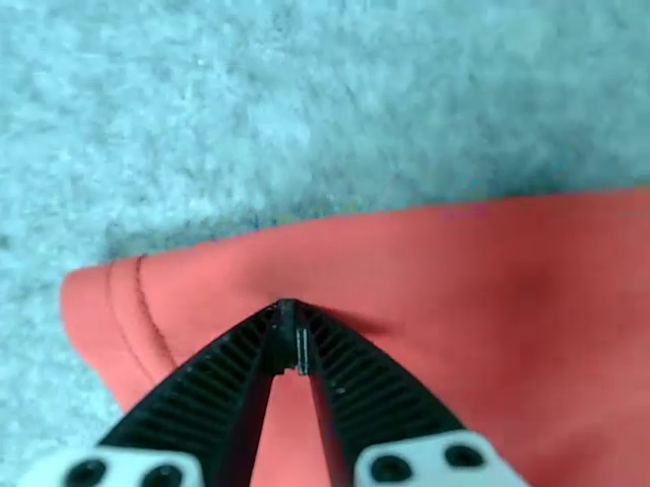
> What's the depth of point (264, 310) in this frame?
5.1 in or so.
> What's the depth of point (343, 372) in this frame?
3.9 in or so.
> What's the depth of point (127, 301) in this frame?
5.8 in or so.
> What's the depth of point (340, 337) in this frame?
4.5 in or so.
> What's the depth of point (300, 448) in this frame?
6.4 in or so.
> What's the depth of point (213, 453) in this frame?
3.1 in or so.
